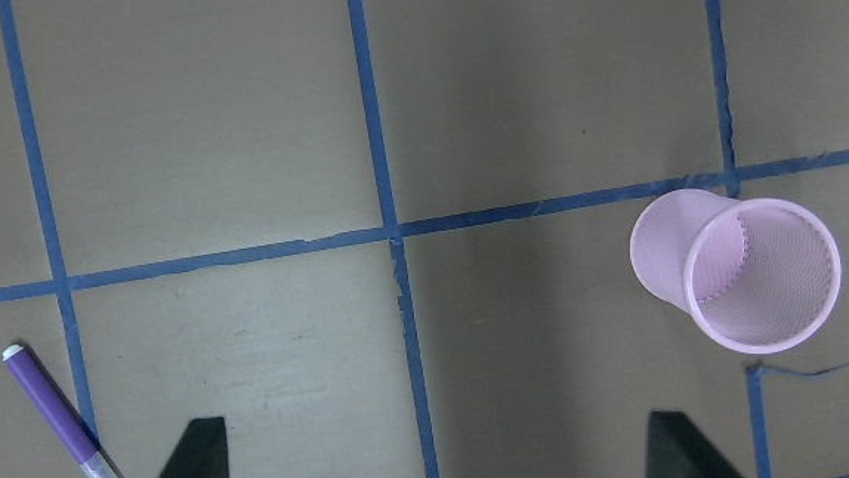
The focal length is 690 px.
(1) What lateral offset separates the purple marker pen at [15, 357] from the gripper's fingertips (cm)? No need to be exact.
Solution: left: 27 cm
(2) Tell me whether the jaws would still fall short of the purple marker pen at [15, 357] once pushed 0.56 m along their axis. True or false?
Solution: false
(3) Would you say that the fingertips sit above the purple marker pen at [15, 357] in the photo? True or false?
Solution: false
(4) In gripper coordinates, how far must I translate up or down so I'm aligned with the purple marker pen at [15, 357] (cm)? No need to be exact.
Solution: down: 10 cm
